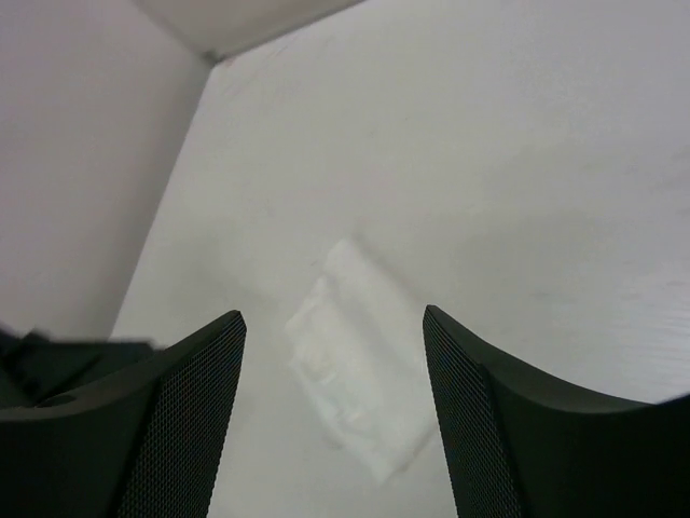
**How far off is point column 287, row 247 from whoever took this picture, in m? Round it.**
0.48

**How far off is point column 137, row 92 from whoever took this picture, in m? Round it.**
0.75

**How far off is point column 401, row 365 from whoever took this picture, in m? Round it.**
0.34

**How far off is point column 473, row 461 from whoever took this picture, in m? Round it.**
0.09

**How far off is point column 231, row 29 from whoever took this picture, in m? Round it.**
0.72

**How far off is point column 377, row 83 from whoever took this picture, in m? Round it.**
0.48

